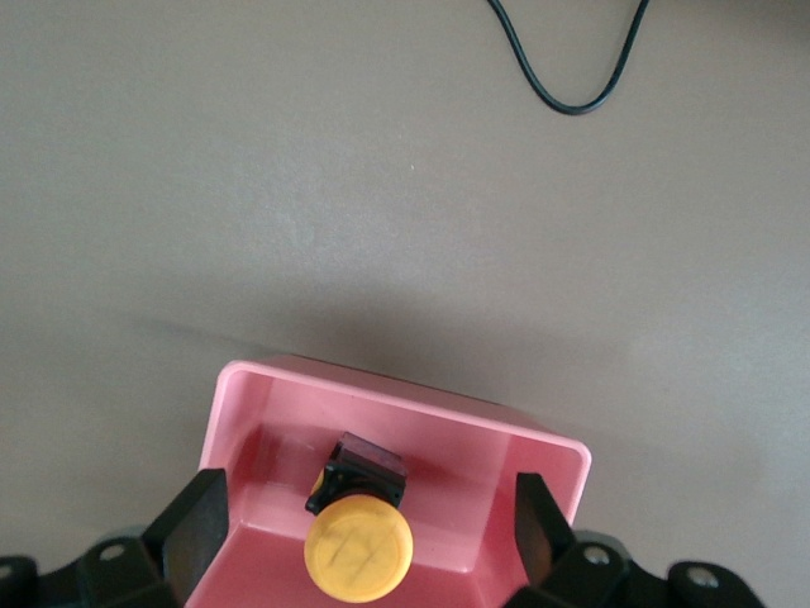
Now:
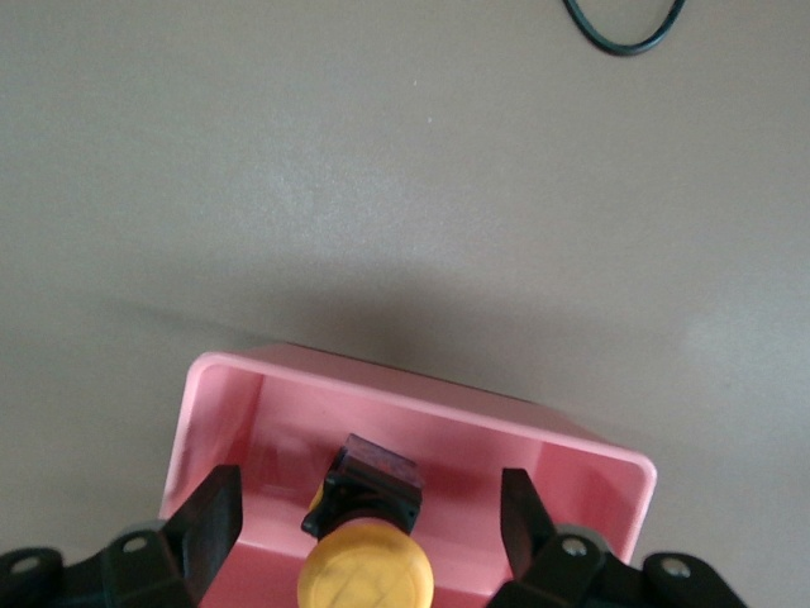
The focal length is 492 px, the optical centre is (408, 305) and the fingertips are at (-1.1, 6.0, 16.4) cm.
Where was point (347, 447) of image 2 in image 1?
[343, 442]
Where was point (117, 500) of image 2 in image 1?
[143, 491]
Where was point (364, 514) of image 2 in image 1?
[358, 492]
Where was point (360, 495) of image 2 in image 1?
[354, 479]
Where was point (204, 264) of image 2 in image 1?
[221, 287]
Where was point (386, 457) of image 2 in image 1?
[376, 451]
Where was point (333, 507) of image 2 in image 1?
[332, 490]
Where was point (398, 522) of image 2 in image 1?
[385, 499]
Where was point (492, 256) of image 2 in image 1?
[466, 281]
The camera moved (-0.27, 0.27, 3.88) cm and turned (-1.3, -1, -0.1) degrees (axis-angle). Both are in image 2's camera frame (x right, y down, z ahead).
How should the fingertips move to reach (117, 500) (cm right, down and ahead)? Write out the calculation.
Same point in image 1: (143, 491)
Lens distortion: small
Without the rotation = (143, 491) rotated by (1.3, 1, 0.1) degrees = (156, 476)
Shift in x = 156 - 117 = 39 px
Pixels from centre = 156 - 408 = -252 px
Depth = (focal length × move right - pixels from centre × move ahead) / shift = (492 × (-0.27) - (-252) × 3.88) / 39 = (-132.84 - (-977.76)) / 39 = 844.92 / 39 = 21.7 cm
Right of the camera ≈ -13.0 cm
Down from the camera ≈ 8.7 cm
From the fingertips = (right, down, depth) - fingertips = (-13.0, 8.7, 21.7) - (-1.1, 6.0, 16.4) = (-11.9, 2.7, 5.3) cm
Would the fingertips close on that exact spot? no
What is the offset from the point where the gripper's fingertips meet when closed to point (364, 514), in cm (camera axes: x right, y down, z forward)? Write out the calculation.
Same point in image 1: (358, 492)
Lens distortion: small
Without the rotation = (358, 492) rotated by (1.3, 1, 0.1) degrees = (367, 479)
Shift in y = 479 - 514 = -35 px
Pixels from centre = 479 - 305 = 174 px
Depth = (focal length × move down - pixels from centre × move ahead) / shift = (492 × 0.27 - 174 × 3.88) / (-35) = (132.84 - 675.12) / (-35) = -542.28 / (-35) = 15.5 cm
Right of the camera = (x - centre x) × depth / focal length = (364 - 408) × 15.5 / 492 = -1.4 cm
Down from the camera = (y - centre y) × depth / focal length = (514 - 305) × 15.5 / 492 = 6.6 cm
From the fingertips = (right, down, depth) - fingertips = (-1.4, 6.6, 15.5) - (-1.1, 6.0, 16.4) = (-0.3, 0.6, -0.9) cm
Would the fingertips close on that exact spot? yes
